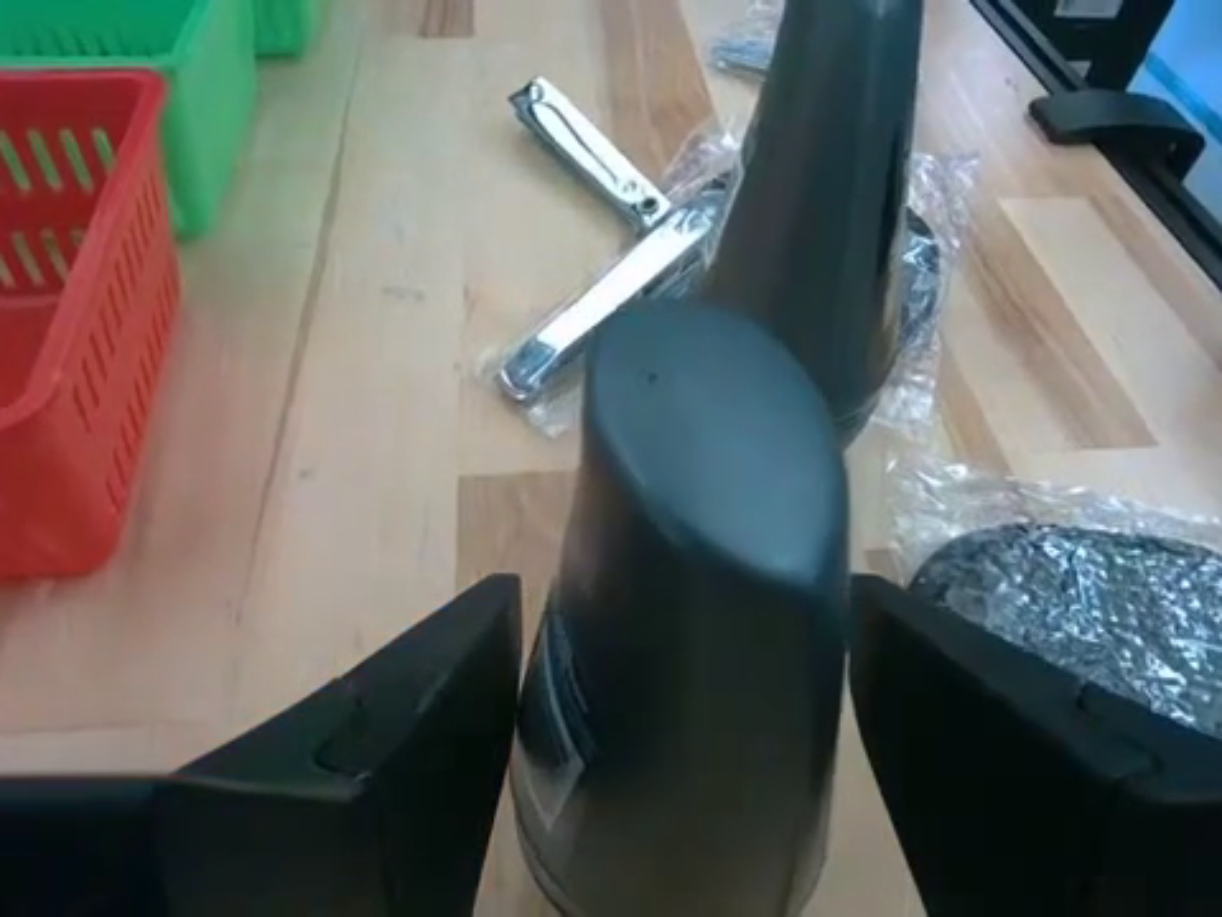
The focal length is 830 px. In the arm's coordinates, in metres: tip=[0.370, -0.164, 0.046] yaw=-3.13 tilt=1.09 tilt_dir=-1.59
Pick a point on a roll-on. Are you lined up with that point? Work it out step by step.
Roll-on: at (698, 612)
Spot straight below the gripper: (697, 610)
Gap right in the picture ≈ -0.006 m
Gap up in the picture ≈ -0.025 m
Picture right, in the arm's axes = (cos(yaw), sin(yaw)) = (cos(-3.13), sin(-3.13)) = (-1.000, -0.012)
Picture up, in the arm's axes = (-sin(yaw), cos(yaw)) = (0.012, -1.000)
Move = gap right × picture right + gap up × picture up = -0.006 × (-1.000, -0.012) + (-0.025) × (0.012, -1.000) = (0.006, 0.025) m
Goal = tip + move = (0.370, -0.164) + (0.006, 0.025) = (0.376, -0.139) m
Distance to move = √(0.006² + 0.025²) = 0.026 m
Lined up (within 0.02 m)? 0.026 ≥ 0.02, so no
